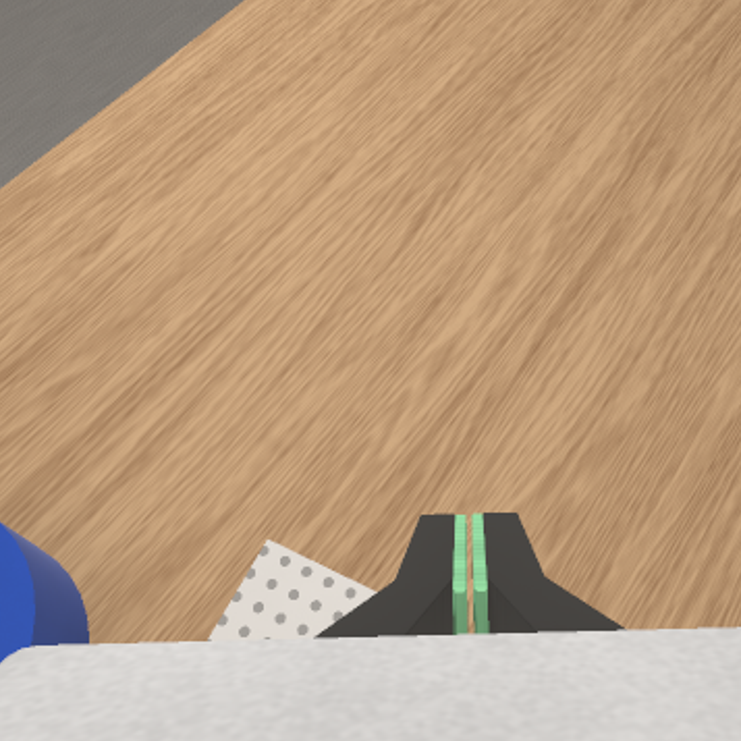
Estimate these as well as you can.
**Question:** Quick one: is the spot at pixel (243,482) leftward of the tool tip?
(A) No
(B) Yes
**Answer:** (B)

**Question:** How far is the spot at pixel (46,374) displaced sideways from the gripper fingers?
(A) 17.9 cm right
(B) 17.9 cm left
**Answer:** (B)

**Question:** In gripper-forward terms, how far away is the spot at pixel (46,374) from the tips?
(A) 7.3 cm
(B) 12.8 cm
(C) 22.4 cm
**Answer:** (C)

